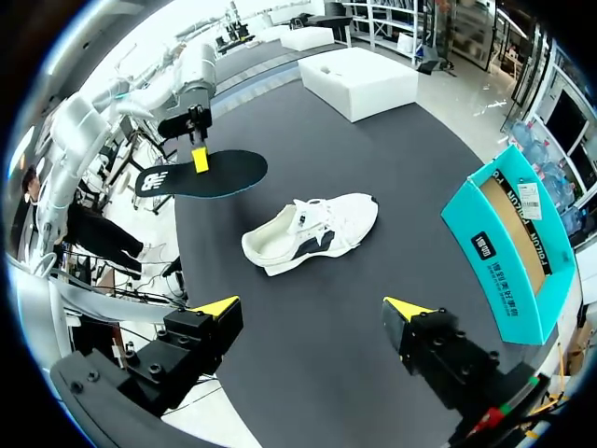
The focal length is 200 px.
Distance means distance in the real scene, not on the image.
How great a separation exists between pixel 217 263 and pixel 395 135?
2.063 feet

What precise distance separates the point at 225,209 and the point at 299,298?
0.328 meters

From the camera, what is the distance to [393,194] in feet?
1.464

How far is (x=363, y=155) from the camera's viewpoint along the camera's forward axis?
0.504 m

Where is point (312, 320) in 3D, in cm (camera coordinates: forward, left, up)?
(37.7, 0.1, -19.0)

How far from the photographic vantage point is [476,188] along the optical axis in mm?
255

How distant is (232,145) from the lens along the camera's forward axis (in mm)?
632

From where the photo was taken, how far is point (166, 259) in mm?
1457

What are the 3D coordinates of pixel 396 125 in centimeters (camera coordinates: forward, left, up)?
(52.9, -27.4, 33.7)

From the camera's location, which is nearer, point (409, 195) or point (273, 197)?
point (409, 195)

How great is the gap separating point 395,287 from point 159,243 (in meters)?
2.103

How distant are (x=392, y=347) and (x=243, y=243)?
1.193 feet

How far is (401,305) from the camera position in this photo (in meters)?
0.092

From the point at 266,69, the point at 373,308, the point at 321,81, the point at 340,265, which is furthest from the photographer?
the point at 266,69

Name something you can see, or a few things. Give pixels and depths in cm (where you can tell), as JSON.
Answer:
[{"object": "white box", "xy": [359, 78], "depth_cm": 44.1}, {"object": "teal shoebox", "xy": [507, 233]}]

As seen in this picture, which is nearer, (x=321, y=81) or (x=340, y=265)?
(x=340, y=265)

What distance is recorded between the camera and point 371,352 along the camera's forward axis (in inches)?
12.98

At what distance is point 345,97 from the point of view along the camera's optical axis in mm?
484
